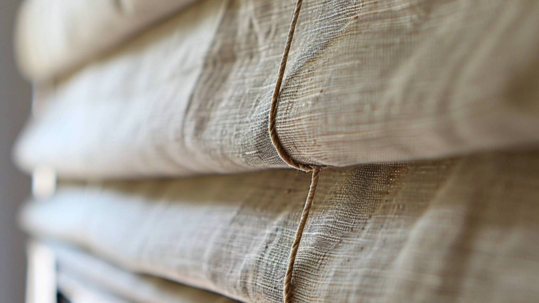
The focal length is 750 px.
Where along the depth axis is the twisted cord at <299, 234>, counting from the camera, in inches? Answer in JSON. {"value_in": 9.6}
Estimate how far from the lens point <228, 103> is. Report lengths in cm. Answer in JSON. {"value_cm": 27.5}
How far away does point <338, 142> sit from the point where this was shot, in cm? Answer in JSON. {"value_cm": 21.6}
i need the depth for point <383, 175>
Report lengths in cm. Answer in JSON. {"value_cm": 22.8}
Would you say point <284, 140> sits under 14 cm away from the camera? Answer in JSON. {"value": false}
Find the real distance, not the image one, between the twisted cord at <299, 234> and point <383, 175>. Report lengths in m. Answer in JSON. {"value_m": 0.035}
